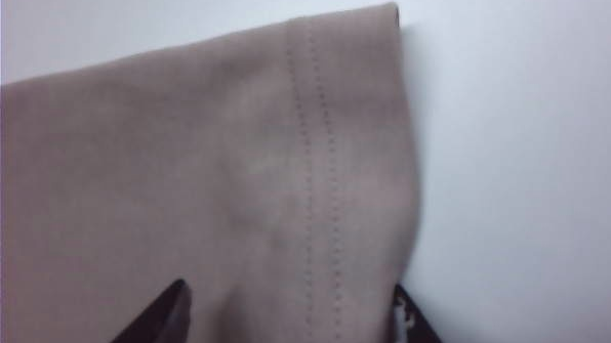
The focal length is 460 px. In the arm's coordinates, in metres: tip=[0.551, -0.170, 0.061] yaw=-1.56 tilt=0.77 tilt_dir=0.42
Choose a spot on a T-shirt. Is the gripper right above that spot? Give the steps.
T-shirt: at (323, 199)
Going straight down, the gripper lands at: (301, 290)
Error right in the image ≈ 0.004 m
Error up in the image ≈ 0.019 m
Image right, in the arm's axes = (cos(yaw), sin(yaw)) = (cos(-1.56), sin(-1.56)) = (0.011, -1.000)
Image up, in the arm's axes = (-sin(yaw), cos(yaw)) = (1.000, 0.011)
Move = error right * image right + error up * image up = 0.004 * (0.011, -1.000) + 0.019 * (1.000, 0.011) = (0.019, -0.004) m
New position = tip + move = (0.551, -0.170) + (0.019, -0.004) = (0.570, -0.174) m
Length of the move = sqrt(0.019^2 + (-0.004)^2) = 0.019 m
Lined up (within 0.02 m)? 0.019 < 0.02, so yes
